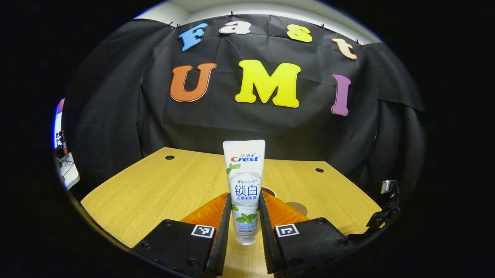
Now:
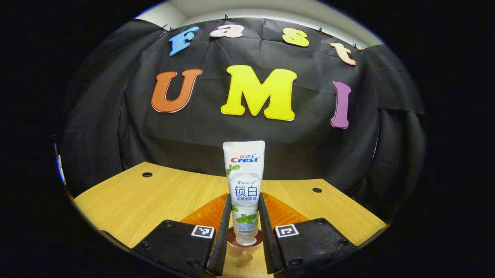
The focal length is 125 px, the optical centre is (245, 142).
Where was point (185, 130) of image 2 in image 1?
[204, 117]
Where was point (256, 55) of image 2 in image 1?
[264, 50]
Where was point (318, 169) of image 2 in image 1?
[321, 152]
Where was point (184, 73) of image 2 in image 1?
[199, 67]
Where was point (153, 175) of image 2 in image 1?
[175, 157]
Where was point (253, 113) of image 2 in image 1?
[263, 101]
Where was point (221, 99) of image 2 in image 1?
[235, 89]
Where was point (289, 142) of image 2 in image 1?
[294, 126]
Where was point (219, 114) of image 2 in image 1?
[234, 102]
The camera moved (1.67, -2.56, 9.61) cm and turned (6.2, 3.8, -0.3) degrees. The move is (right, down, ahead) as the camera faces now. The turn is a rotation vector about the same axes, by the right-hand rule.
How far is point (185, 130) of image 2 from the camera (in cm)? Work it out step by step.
In image 1: (204, 117)
Lens distortion: too large to triangulate
Estimated depth ≈ 53.4 cm
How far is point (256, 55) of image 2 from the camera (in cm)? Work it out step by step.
In image 1: (264, 50)
Lens distortion: too large to triangulate
Estimated depth ≈ 49.2 cm
